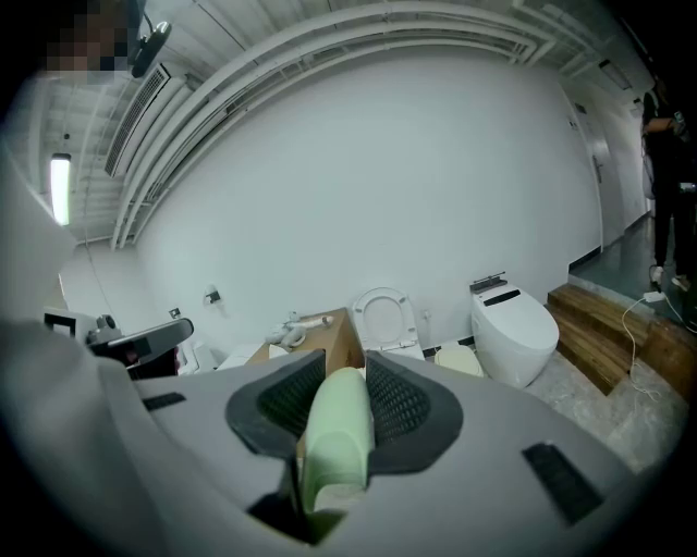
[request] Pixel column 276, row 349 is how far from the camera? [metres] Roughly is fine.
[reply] around 0.87 metres
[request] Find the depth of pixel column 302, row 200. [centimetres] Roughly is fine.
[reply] around 113 centimetres
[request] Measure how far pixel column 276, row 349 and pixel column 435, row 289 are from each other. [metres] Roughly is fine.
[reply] around 1.14 metres
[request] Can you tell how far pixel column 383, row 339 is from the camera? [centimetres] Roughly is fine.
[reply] around 100 centimetres
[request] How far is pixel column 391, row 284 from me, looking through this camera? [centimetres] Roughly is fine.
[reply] around 117 centimetres
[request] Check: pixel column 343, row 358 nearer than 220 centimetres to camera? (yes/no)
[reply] yes
